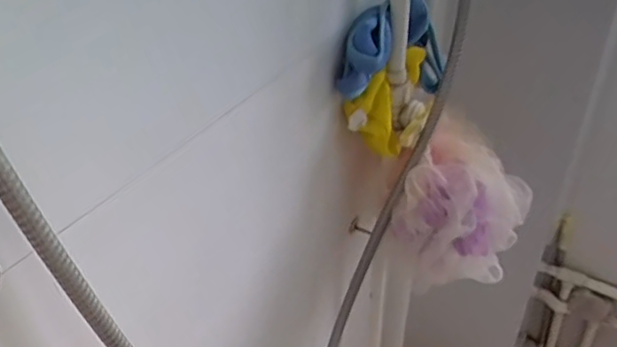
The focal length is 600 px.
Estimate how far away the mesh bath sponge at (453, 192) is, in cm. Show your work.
Endpoints: (479, 133), (417, 290)
True size ≈ 19.4 cm
Size in pixels = √((479 − 417)² + (290 − 133)²) = 169 px
Distance from the camera = focal length × true size ÷ size in pixels = 600 × 19.4 ÷ 169 = 68.9 cm
